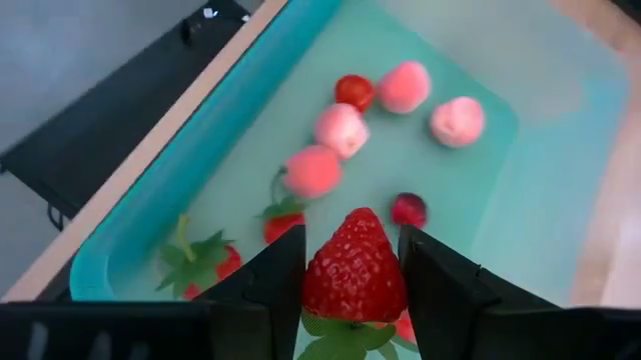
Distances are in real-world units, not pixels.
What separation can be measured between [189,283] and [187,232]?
0.105 feet

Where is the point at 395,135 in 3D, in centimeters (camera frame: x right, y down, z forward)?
(4.9, -3.3, 22.1)

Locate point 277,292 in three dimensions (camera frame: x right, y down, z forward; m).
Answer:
(-0.009, 0.021, 0.064)

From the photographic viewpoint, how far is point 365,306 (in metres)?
0.08

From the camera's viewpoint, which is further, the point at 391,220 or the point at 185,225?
the point at 391,220

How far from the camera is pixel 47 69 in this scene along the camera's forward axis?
935mm

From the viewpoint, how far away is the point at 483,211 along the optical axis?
230mm

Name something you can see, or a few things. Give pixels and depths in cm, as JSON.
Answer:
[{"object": "shallow teal plastic tray", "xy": [179, 190], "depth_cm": 14.9}, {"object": "red strawberry", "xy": [354, 269], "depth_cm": 8.4}]

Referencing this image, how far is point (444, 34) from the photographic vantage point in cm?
23.7

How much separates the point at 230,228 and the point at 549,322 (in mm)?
159

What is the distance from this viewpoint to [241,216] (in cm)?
18.2

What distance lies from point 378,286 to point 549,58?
222mm

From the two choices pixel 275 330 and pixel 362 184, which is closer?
pixel 275 330

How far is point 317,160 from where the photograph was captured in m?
0.18

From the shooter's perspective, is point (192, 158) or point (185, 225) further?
point (185, 225)

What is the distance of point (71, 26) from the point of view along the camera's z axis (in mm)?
973

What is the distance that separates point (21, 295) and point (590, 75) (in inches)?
13.13

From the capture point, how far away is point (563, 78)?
8.66 inches
